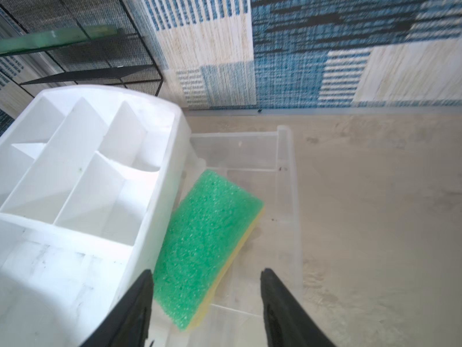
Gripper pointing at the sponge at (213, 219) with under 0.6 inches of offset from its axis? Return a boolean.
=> False
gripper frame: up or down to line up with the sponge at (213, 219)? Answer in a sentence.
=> Go down.
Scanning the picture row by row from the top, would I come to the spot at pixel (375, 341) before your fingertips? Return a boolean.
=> False.
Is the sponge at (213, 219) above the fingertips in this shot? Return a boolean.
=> True.
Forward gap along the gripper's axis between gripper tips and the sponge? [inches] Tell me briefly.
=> Looks like 3.3 inches.
